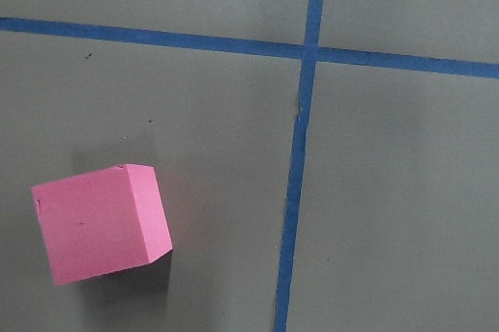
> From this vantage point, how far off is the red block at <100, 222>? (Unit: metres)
0.267 metres
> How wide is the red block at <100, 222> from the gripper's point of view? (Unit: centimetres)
7.9 centimetres
